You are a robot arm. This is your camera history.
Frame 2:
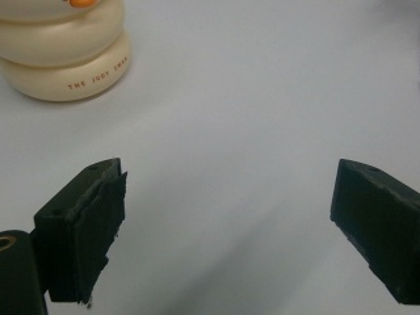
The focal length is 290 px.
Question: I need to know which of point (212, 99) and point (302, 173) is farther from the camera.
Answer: point (212, 99)

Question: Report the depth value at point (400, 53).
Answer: approx. 302 mm

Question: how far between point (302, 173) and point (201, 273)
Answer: approx. 99 mm

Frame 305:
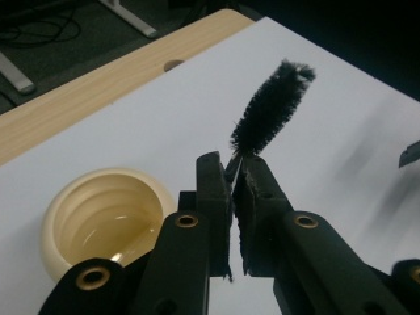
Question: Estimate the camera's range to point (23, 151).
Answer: approx. 362 mm

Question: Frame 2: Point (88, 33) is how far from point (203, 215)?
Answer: approx. 140 mm

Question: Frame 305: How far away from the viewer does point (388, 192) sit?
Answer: approx. 389 mm

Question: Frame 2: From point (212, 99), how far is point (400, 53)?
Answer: approx. 217 mm

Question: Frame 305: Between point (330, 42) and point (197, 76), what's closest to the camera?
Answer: point (197, 76)

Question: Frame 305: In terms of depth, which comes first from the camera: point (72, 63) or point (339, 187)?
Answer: point (339, 187)

